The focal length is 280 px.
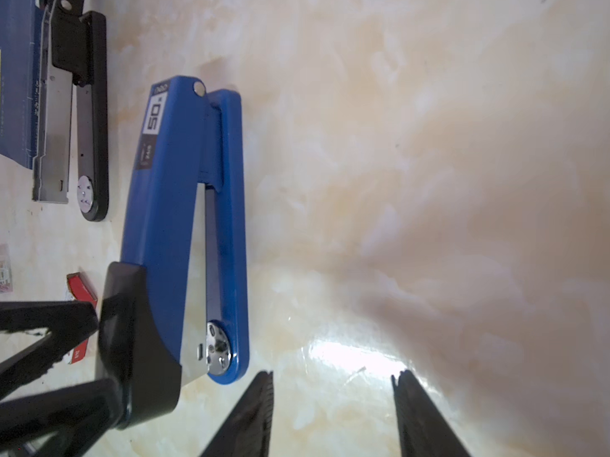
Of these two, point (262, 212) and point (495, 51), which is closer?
point (495, 51)

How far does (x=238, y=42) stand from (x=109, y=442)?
1.084 ft

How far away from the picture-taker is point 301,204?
13.7cm

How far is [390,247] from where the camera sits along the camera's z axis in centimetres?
11.2

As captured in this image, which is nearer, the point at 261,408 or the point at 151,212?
the point at 261,408

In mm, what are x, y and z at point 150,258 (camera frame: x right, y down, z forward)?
(-63, 12, 124)

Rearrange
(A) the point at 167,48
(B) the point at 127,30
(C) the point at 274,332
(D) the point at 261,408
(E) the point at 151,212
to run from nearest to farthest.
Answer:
1. (D) the point at 261,408
2. (E) the point at 151,212
3. (C) the point at 274,332
4. (A) the point at 167,48
5. (B) the point at 127,30

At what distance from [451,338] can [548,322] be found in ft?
0.101

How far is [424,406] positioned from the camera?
7.3 centimetres

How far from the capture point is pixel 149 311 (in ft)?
0.405

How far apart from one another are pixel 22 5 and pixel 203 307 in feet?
1.205

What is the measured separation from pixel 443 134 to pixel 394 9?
0.051 m

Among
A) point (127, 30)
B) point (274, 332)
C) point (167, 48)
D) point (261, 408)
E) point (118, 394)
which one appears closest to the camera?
point (261, 408)

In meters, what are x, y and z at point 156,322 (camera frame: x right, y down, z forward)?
(-0.061, 0.037, 0.125)

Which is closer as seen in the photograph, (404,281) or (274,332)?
(404,281)

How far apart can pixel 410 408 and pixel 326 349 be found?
0.205 feet

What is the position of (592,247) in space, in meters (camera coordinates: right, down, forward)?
(0.086, 0.005, 0.076)

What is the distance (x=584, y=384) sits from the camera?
0.079m

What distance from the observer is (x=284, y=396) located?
15.0 centimetres

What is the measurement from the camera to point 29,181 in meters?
0.361

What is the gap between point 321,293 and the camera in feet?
0.435

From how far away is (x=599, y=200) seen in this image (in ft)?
0.244

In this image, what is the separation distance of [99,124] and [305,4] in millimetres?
198
